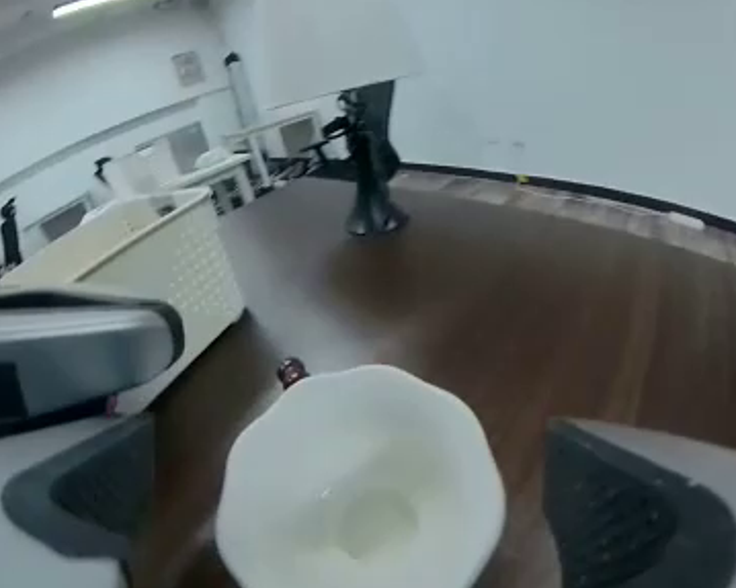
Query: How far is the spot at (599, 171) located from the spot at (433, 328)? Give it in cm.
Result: about 239cm
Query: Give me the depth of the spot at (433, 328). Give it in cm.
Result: about 27cm
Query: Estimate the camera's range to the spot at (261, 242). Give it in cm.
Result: about 49cm
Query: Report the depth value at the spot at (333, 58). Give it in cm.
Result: about 25cm
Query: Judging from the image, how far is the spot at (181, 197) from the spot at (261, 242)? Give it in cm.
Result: about 20cm
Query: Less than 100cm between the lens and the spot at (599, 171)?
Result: no
